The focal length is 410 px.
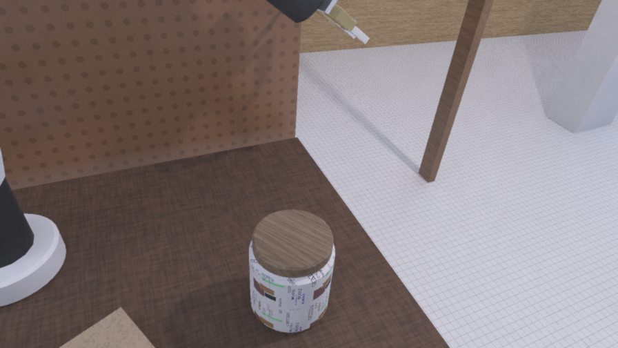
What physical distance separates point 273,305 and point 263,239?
0.068 metres

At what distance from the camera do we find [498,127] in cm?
210.7

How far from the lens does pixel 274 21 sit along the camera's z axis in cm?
62.8

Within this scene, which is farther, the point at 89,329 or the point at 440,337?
the point at 440,337

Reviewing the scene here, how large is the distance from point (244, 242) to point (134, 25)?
32.5 cm

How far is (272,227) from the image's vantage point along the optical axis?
16.25 inches

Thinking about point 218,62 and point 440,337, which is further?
point 218,62

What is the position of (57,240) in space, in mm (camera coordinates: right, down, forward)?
(-291, 77, 476)

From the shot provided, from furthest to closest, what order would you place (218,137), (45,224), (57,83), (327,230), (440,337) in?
(218,137) > (57,83) > (45,224) > (440,337) > (327,230)

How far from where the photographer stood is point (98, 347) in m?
0.387

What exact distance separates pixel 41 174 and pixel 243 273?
370 millimetres

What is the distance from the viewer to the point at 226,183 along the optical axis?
625mm

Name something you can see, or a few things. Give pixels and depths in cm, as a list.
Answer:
- jar [290,269]: 37.5 cm

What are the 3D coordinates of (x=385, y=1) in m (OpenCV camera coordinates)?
(0.503, -1.129, 2.689)

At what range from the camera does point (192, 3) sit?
0.566 metres

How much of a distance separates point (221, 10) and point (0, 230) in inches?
15.16

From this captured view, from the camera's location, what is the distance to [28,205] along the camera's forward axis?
56.2 centimetres

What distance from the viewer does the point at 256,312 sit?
438mm
